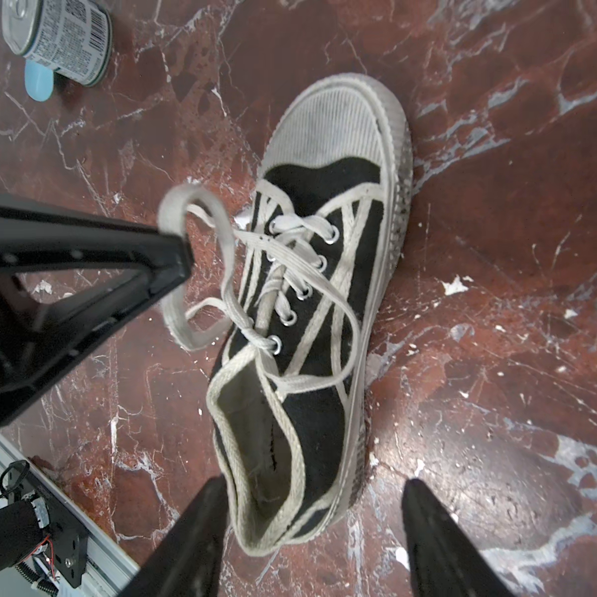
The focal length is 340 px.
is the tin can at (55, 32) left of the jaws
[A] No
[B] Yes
[B]
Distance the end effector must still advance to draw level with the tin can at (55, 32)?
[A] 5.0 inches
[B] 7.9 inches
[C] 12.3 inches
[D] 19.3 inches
[C]
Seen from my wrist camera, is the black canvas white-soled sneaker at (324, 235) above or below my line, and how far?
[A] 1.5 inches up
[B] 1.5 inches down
[A]
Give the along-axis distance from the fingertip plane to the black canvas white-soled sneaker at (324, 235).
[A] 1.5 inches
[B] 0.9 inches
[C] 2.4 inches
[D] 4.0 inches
[D]
